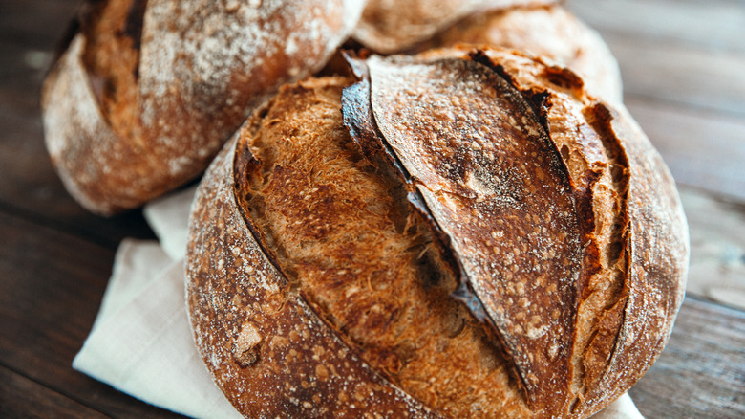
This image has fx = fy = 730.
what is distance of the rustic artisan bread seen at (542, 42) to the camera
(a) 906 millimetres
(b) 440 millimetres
b
